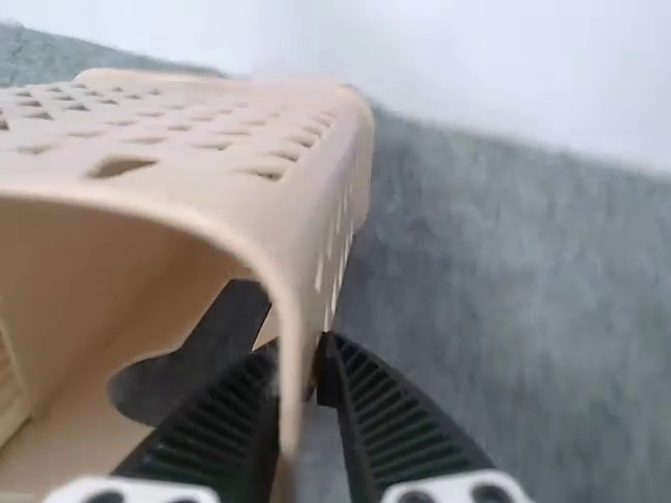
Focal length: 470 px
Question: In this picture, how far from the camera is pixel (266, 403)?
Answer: 98 millimetres.

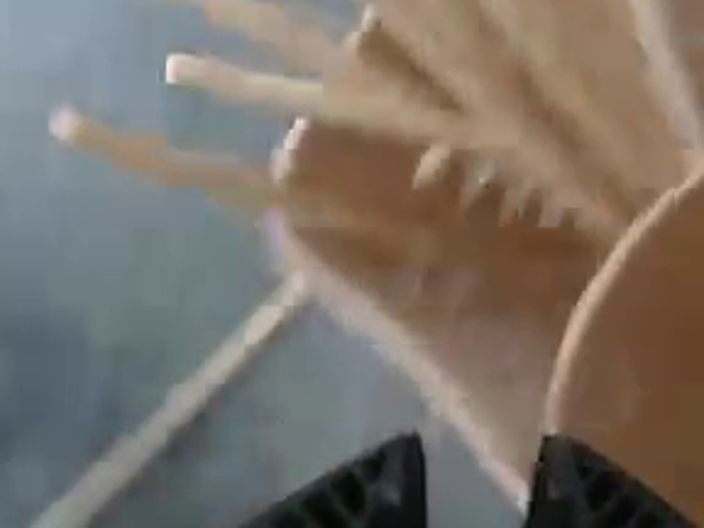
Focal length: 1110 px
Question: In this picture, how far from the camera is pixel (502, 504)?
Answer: 279 millimetres.

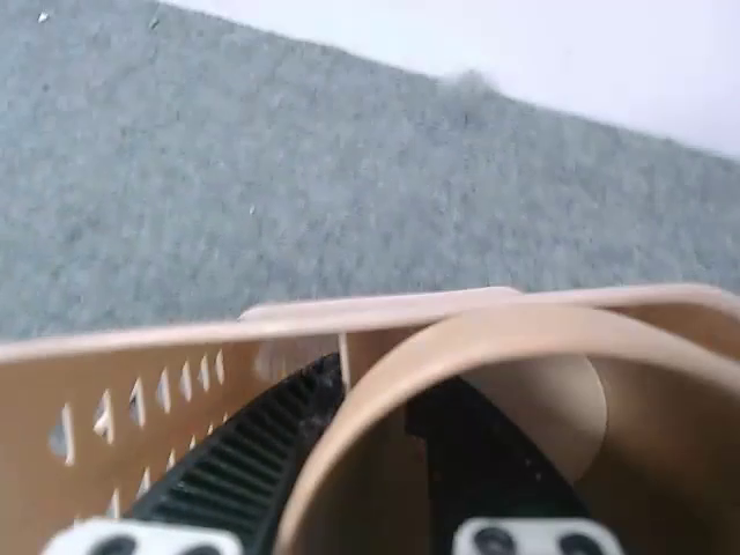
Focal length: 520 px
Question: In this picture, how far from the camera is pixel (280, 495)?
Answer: 86 millimetres.

